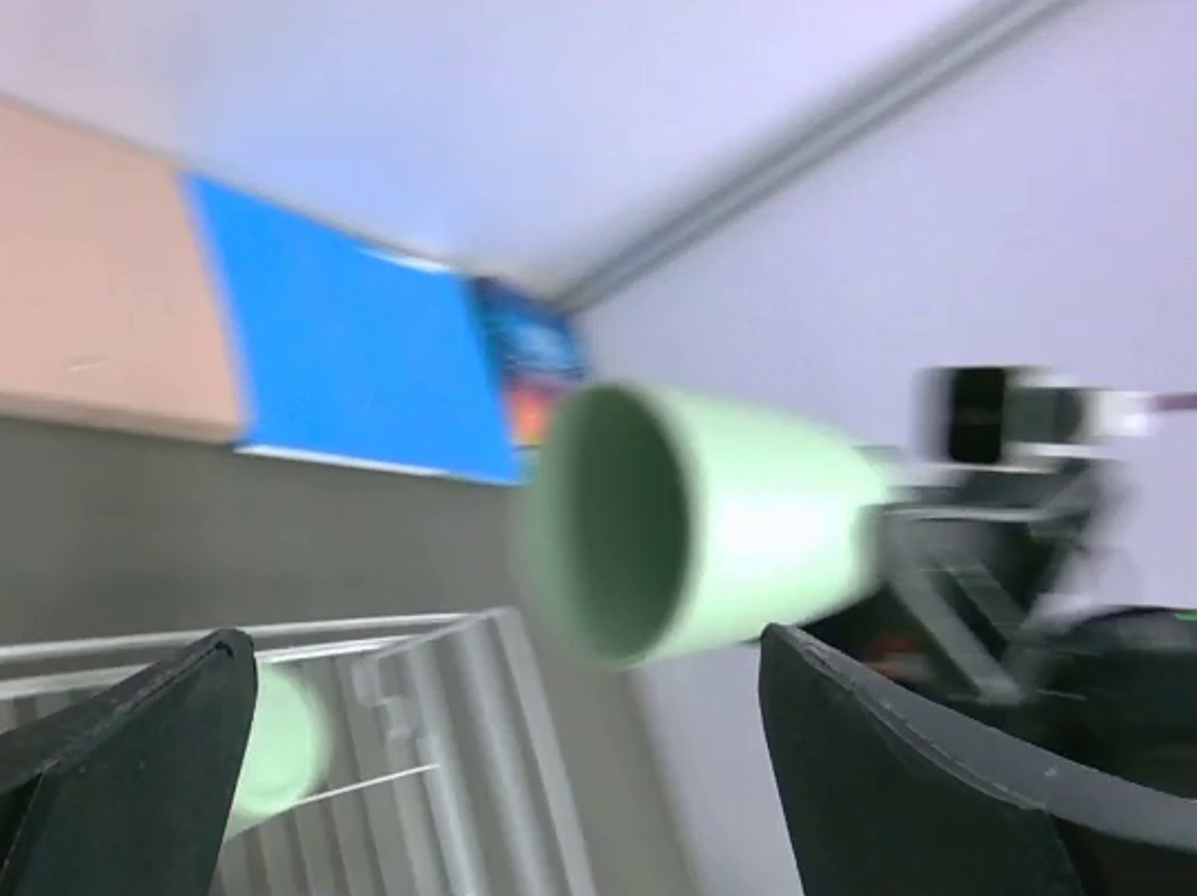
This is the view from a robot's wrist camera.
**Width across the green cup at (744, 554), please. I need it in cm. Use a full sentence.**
In reality, the green cup at (744, 554) is 6.7 centimetres wide.

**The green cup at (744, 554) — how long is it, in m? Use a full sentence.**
The longest visible dimension of the green cup at (744, 554) is 0.106 metres.

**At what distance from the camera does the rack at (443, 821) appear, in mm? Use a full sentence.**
The camera sees the rack at (443, 821) at a depth of 605 millimetres.

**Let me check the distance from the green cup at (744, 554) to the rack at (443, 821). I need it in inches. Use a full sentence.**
The distance from the green cup at (744, 554) to the rack at (443, 821) is 17.5 inches.

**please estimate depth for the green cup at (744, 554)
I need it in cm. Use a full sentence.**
The green cup at (744, 554) lies at roughly 21.7 centimetres from the camera.

